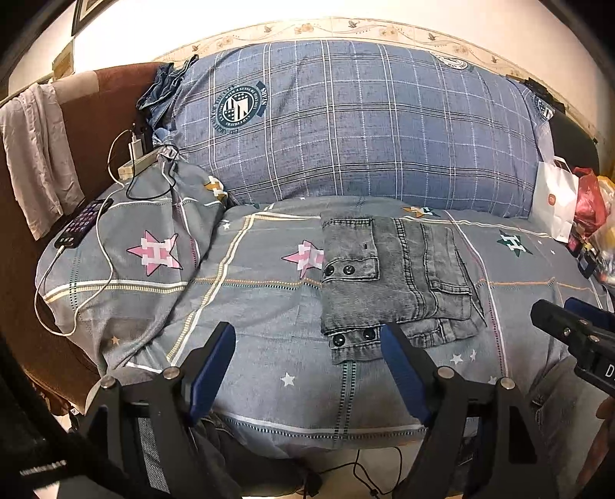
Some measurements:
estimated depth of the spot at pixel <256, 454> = 24 cm.
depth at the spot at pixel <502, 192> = 50 cm.
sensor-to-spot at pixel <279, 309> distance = 33 cm.
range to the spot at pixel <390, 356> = 10 cm.
